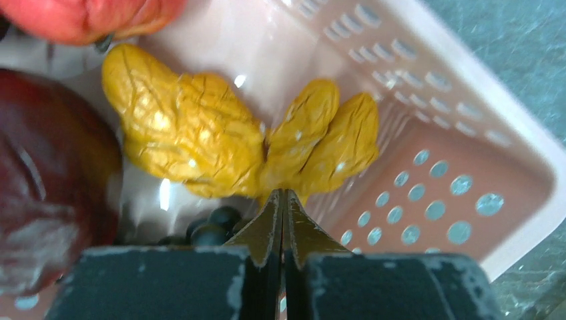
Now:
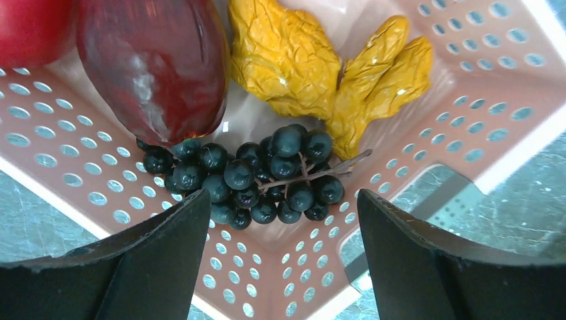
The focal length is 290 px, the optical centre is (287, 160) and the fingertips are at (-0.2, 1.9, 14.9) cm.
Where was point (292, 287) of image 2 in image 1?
out of view
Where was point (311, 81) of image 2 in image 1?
[225, 161]
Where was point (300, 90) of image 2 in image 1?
[214, 172]
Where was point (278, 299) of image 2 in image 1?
out of view
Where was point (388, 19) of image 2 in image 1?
[308, 86]
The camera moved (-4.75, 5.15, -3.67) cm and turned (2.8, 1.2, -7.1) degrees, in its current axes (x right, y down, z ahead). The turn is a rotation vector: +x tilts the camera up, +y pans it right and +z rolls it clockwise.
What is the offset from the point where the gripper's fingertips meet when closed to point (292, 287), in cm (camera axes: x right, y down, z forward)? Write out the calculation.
Same point in image 1: out of view, so can't triangulate
Depth by eye ≈ 19.3 cm
Right of the camera = (x − centre x) × depth / focal length = (292 − 287) × 19.3 / 290 = 0.3 cm
Down from the camera = (y − centre y) × depth / focal length = (287 − 160) × 19.3 / 290 = 8.5 cm
Offset = (right, down, depth) − fingertips = (0.3, 8.5, 19.3) − (-0.2, 1.9, 14.9) = (0.5, 6.6, 4.4) cm
Between the fingers? no
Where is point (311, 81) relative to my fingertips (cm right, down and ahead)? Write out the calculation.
Same point in image 1: (225, 161)
Lens distortion: small
Without the rotation = (225, 161) rotated by (-2.8, -1.2, 7.1) degrees = (218, 167)
Shift in x = 218 − 311 = -93 px
Pixels from centre = 218 − 287 = -69 px
Depth = (focal length × move right − pixels from centre × move ahead) / shift = (290 × (-4.75) − (-69) × (-3.67)) / (-93) = (-1377.5 − 253.23) / (-93) = -1630.73 / (-93) = 17.5 cm
Right of the camera = (x − centre x) × depth / focal length = (311 − 287) × 17.5 / 290 = 1.4 cm
Down from the camera = (y − centre y) × depth / focal length = (81 − 160) × 17.5 / 290 = -4.8 cm
Offset = (right, down, depth) − fingertips = (1.4, -4.8, 17.5) − (-0.2, 1.9, 14.9) = (1.6, -6.7, 2.6) cm
Between the fingers? no
